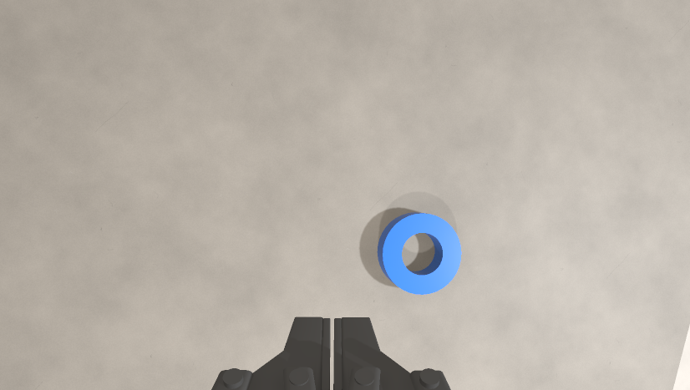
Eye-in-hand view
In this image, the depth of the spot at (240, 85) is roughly 37.4 centimeters.
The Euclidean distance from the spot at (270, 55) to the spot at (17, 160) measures 19.5 centimeters.
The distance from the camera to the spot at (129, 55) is 36.2 centimeters.
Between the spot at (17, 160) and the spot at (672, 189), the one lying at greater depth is the spot at (672, 189).
